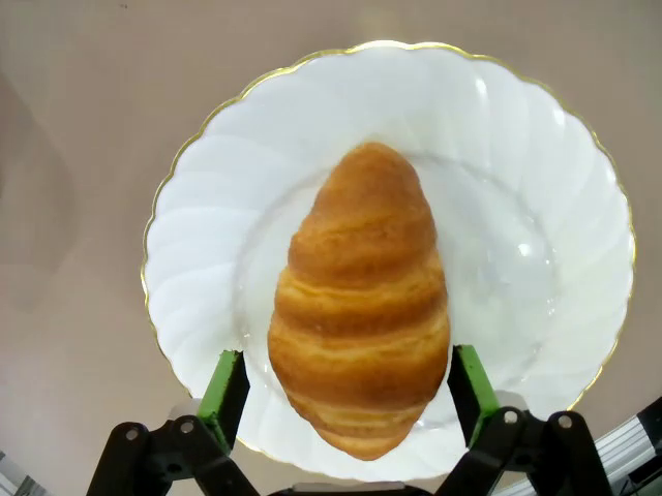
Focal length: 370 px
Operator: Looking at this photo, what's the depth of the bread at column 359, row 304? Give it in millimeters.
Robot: Approximately 113 mm.
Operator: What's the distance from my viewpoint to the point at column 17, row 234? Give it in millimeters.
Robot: 163 mm or so.
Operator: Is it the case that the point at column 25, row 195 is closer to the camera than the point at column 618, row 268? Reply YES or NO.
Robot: NO
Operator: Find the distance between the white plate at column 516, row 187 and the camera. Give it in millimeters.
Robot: It's about 121 mm away.
